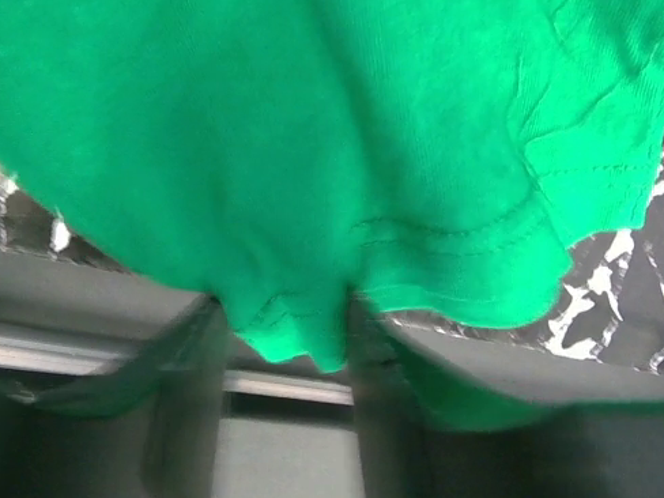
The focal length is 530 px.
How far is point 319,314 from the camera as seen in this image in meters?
0.142

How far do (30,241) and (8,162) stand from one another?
19mm

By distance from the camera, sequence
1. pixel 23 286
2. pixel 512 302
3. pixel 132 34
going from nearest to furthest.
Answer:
pixel 132 34 → pixel 23 286 → pixel 512 302

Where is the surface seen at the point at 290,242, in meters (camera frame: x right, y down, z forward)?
(-0.010, -0.002, 0.132)

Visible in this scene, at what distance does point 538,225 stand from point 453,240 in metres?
0.023

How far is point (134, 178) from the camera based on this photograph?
4.57 inches

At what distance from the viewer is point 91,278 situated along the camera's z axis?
0.127m

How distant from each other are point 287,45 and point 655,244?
136mm

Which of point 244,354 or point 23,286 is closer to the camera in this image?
point 23,286

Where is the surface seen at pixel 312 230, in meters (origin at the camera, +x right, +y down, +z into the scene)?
(-0.005, -0.005, 0.132)

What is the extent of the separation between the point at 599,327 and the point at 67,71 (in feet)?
0.592

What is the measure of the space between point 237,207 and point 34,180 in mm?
45

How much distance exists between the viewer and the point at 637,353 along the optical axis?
0.203 meters

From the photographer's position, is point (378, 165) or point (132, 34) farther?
point (378, 165)

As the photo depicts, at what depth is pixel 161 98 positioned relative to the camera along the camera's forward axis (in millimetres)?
110

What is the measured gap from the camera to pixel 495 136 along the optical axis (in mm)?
130

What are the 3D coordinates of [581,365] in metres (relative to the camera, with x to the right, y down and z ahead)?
(0.090, 0.042, 0.198)

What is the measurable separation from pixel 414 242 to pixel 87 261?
81 mm

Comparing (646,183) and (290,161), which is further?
(646,183)

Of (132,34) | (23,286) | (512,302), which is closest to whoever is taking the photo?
(132,34)

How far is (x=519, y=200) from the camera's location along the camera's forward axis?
0.134 meters

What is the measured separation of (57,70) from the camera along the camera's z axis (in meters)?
0.101

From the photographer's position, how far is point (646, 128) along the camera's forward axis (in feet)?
0.454
